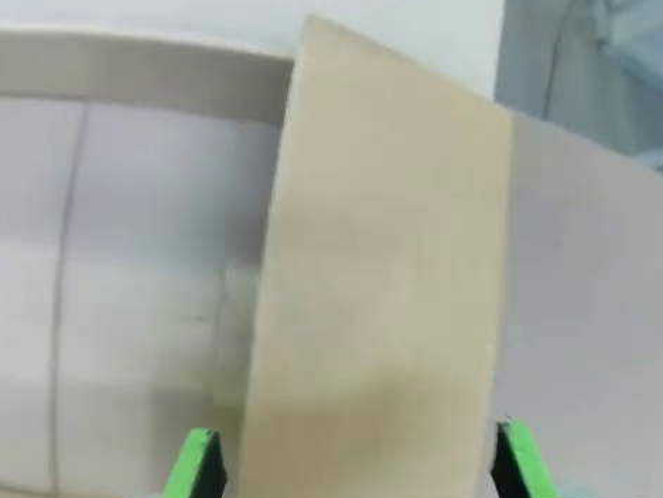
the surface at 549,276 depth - 36.7 cm
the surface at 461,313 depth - 21.8 cm
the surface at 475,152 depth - 22.5 cm
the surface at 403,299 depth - 20.2 cm
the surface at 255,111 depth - 29.7 cm
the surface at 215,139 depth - 30.8 cm
